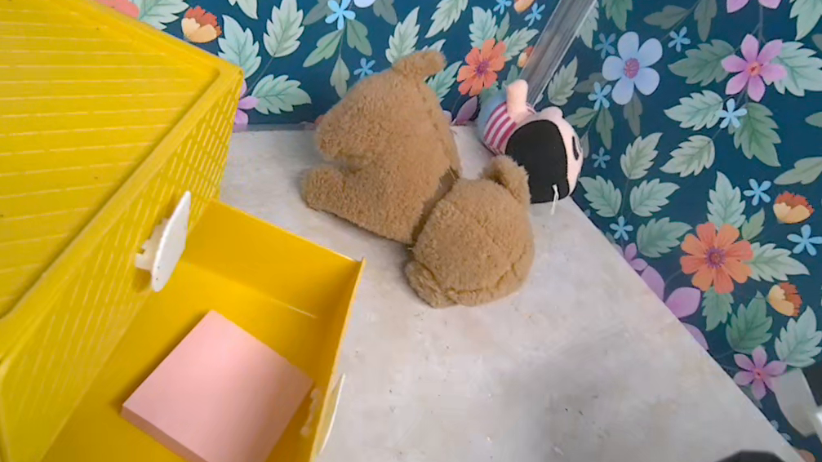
Prompt: Can you confirm whether the pink sticky note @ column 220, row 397 is narrower than 0.1m? Write 1 for yes and 0 for no.
Response: 1

Prompt: Direction in the image for moving the pink sticky note to the brown teddy bear? Answer up or down.
Response: Up.

Prompt: Tell me whether the brown teddy bear is left or right of the pink sticky note in the image.
Response: Right.

Prompt: The pink sticky note is the target. Does the brown teddy bear need to go farther from the camera or closer to it to reach it? Answer with one word.
Response: Closer.

